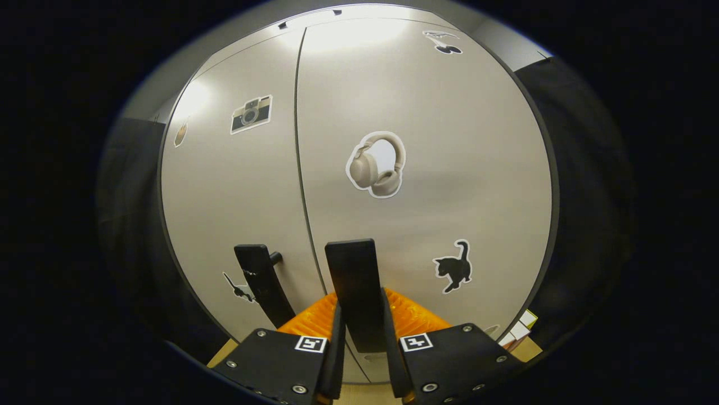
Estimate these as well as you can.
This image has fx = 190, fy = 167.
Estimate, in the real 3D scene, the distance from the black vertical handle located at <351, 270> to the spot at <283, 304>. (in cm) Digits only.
6.3
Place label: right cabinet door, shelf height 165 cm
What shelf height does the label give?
165 cm
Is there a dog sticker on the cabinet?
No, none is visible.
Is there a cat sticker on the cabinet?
Yes, a black one.
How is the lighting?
It is bright, with glare reflecting off the upper part of the cabinet, while the edges of the image are dark.
